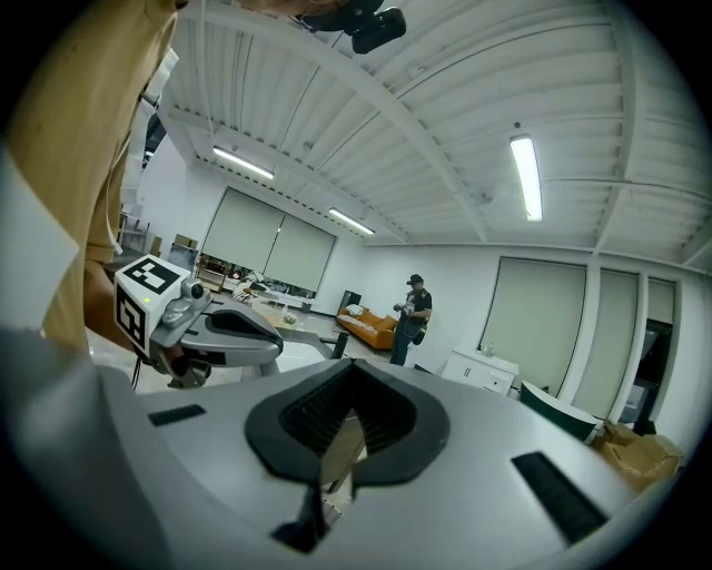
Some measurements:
### How far away does pixel (438,273) sit from the point where this was shot, in meters? A rough figure will do. Format: JSON
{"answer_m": 3.4}

### What's the z-distance of pixel (508,305) from the camera, in meters? A rough figure will do. Format: JSON
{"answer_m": 2.2}

### is pixel (388,168) closer than 3 m to the camera
Format: JSON
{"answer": true}

### Guess how far pixel (332,286) is from the lens. Give it in meters. A rough figure will do. Format: JSON
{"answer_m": 5.3}

### Please report the distance between the lens and pixel (260,155). Give it in meters. A rough figure will do. Format: JSON
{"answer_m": 2.2}

### the depth at pixel (504,197), in meters? A rough figure will do. Format: JSON
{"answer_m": 1.6}

### Estimate the distance from the camera to pixel (500,197). Give it in meters. A rough figure will do. Format: JSON
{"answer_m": 1.7}

